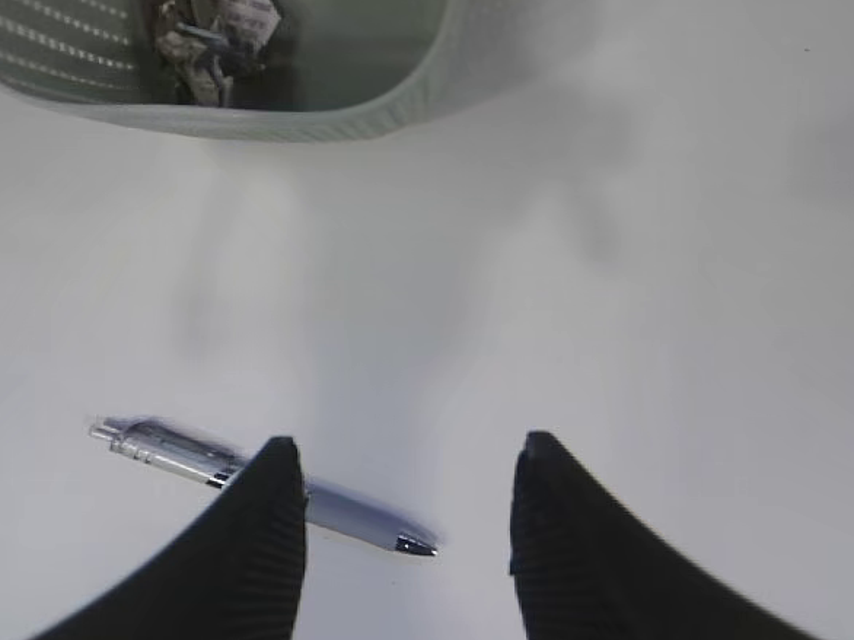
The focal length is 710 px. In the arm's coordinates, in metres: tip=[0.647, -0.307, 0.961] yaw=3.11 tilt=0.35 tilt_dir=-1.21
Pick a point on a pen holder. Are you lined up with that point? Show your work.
Pen holder: at (365, 48)
Where the gripper would land: (452, 322)
Offset right in the image ≈ -0.035 m
Offset up in the image ≈ 0.108 m
Image right, in the arm's axes = (cos(yaw), sin(yaw)) = (cos(3.11), sin(3.11)) = (-1.000, 0.032)
Image up, in the arm's axes = (-sin(yaw), cos(yaw)) = (-0.032, -1.000)
Move = offset right * image right + offset up * image up = -0.035 * (-1.000, 0.032) + 0.108 * (-0.032, -1.000) = (0.032, -0.109) m
New position = tip + move = (0.647, -0.307) + (0.032, -0.109) = (0.679, -0.416) m
Length of the move = sqrt(0.032^2 + (-0.109)^2) = 0.114 m
Lined up (within 0.02 m)? 0.114 >= 0.02, so no
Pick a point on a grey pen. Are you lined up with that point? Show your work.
Grey pen: at (147, 441)
Where the gripper would land: (452, 322)
Offset right in the image ≈ -0.123 m
Offset up in the image ≈ -0.050 m
Image right, in the arm's axes = (cos(yaw), sin(yaw)) = (cos(3.11), sin(3.11)) = (-1.000, 0.032)
Image up, in the arm's axes = (-sin(yaw), cos(yaw)) = (-0.032, -1.000)
Move = offset right * image right + offset up * image up = -0.123 * (-1.000, 0.032) + (-0.050) * (-0.032, -1.000) = (0.125, 0.046) m
New position = tip + move = (0.647, -0.307) + (0.125, 0.046) = (0.772, -0.261) m
Length of the move = sqrt(0.125^2 + 0.046^2) = 0.133 m
Lined up (within 0.02 m)? 0.133 >= 0.02, so no
